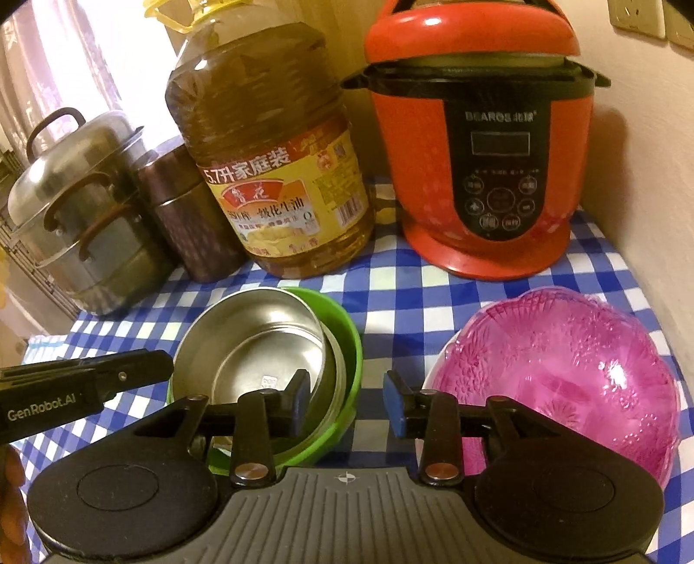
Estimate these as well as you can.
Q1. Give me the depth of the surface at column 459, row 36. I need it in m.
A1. The surface at column 459, row 36 sits about 0.154 metres away.

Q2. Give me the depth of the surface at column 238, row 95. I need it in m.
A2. The surface at column 238, row 95 sits about 0.216 metres away.

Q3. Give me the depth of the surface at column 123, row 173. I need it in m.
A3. The surface at column 123, row 173 sits about 0.338 metres away.

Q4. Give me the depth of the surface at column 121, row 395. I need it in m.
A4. The surface at column 121, row 395 sits about 0.327 metres away.

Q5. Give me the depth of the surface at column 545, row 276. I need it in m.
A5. The surface at column 545, row 276 sits about 0.284 metres away.

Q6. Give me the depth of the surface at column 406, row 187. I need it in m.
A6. The surface at column 406, row 187 sits about 0.285 metres away.

